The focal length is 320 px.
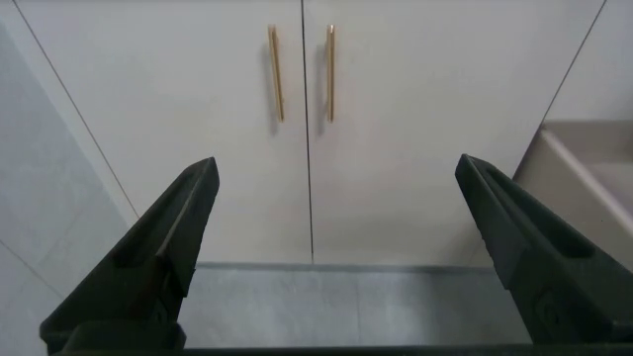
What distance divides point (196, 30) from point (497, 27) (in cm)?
42.6

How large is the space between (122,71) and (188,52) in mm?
121

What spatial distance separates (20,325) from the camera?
0.494m

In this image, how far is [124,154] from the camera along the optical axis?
0.614 metres

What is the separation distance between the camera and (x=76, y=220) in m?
0.591

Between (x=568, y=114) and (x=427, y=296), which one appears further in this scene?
(x=427, y=296)

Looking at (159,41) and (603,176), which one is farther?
(603,176)

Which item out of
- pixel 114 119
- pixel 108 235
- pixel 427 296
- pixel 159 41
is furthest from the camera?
pixel 427 296

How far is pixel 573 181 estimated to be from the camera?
1.776 ft

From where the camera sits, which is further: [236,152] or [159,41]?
[236,152]

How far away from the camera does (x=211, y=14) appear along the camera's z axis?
448 millimetres

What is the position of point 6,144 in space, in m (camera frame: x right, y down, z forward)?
(-0.450, -0.052, 0.463)

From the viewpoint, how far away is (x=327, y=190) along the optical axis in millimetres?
662

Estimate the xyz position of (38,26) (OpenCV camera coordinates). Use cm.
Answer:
(-39.9, -22.1, 45.8)

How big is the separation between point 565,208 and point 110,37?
795mm

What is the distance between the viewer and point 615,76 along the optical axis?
19.38 inches

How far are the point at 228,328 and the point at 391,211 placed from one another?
1.681 feet

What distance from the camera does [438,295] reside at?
887 mm

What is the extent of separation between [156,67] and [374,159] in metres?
0.398

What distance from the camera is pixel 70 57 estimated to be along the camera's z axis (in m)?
0.494

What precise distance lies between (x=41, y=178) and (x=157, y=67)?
0.872 ft

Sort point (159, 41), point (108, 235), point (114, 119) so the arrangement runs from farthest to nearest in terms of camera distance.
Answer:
point (108, 235) > point (114, 119) > point (159, 41)

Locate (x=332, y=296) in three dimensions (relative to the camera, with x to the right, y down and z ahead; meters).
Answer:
(0.044, 0.316, 0.886)
